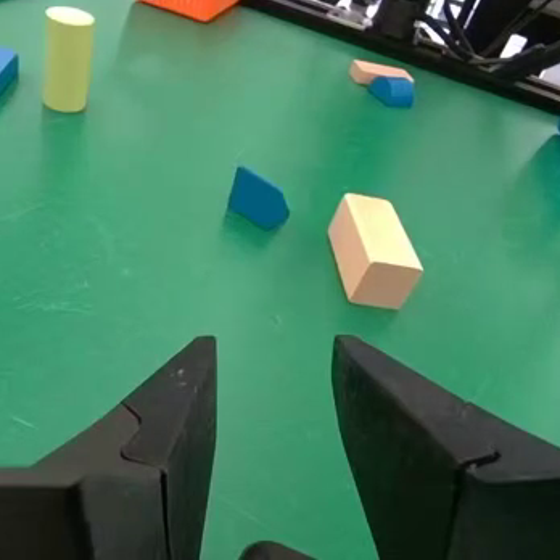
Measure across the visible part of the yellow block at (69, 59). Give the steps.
Real size ≈ 2.9 cm
Edge pixels: (45, 58), (90, 60)
Apparent size = √((90 - 45)² + (60 - 58)²) = 45 px
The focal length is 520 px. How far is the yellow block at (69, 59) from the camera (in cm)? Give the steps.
Distance from the camera = focal length · real size / apparent size = 520 · 2.9 / 45 = 33.5 cm
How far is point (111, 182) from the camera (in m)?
0.308
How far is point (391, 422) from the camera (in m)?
0.075
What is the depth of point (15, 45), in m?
0.426
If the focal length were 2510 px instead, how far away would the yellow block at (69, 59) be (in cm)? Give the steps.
Distance from the camera = focal length · real size / apparent size = 2510 · 2.9 / 45 = 161.8 cm
